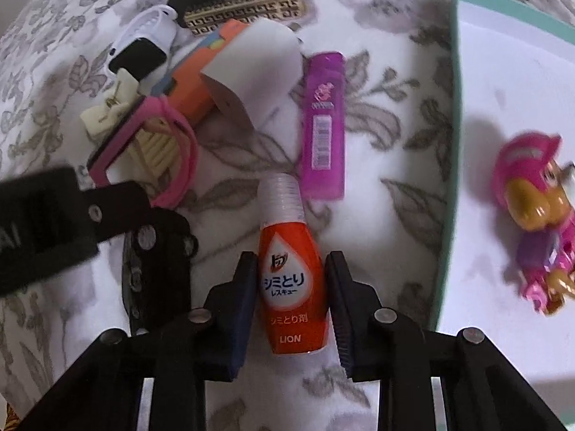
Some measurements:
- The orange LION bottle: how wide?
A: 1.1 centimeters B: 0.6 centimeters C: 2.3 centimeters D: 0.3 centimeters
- C: 2.3 centimeters
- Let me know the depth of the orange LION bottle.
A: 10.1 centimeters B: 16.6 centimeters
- A: 10.1 centimeters
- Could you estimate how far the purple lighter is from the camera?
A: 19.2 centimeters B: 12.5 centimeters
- B: 12.5 centimeters
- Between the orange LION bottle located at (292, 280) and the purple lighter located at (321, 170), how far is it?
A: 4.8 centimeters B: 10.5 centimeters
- A: 4.8 centimeters
